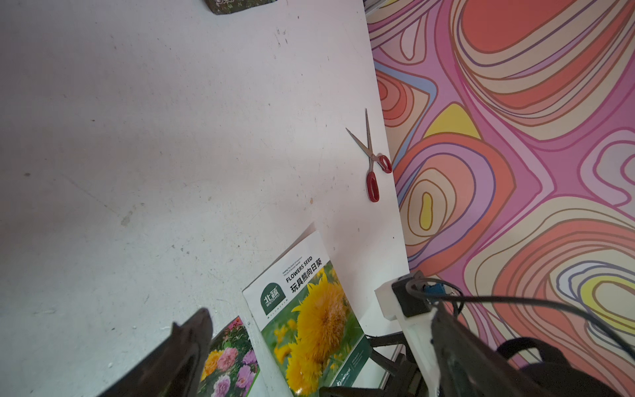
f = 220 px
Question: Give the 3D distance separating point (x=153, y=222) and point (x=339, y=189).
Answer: 24.1 cm.

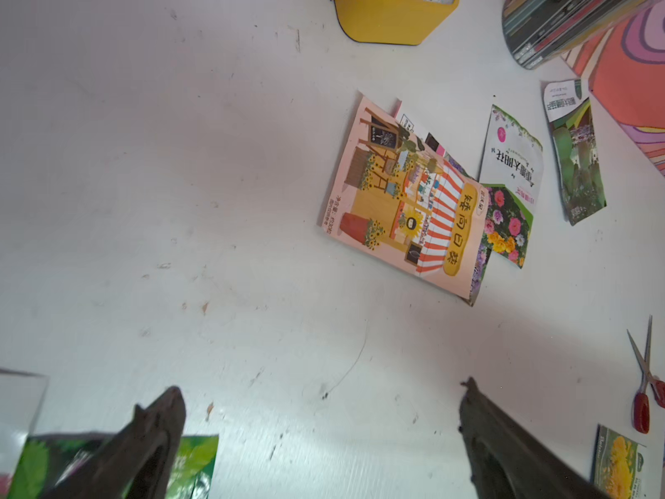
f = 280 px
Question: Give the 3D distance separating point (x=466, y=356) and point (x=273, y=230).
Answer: 23.3 cm.

